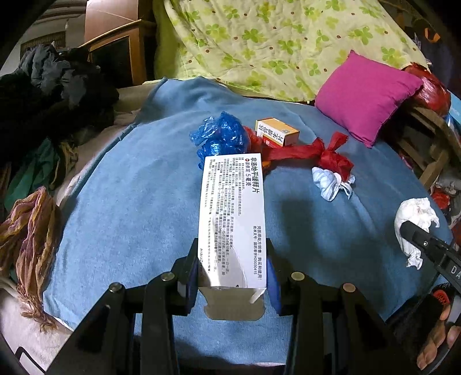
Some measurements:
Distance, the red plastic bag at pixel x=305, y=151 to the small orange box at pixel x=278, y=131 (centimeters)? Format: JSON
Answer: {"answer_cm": 7.0}
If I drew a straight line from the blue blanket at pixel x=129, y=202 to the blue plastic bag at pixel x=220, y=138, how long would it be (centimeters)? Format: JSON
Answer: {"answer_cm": 16.5}
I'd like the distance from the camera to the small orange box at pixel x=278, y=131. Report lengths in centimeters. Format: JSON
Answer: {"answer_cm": 30.5}
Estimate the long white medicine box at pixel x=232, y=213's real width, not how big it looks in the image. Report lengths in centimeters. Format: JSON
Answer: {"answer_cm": 4.0}
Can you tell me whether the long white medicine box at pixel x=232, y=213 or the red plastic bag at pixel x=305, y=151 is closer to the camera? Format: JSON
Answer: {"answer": "long white medicine box"}
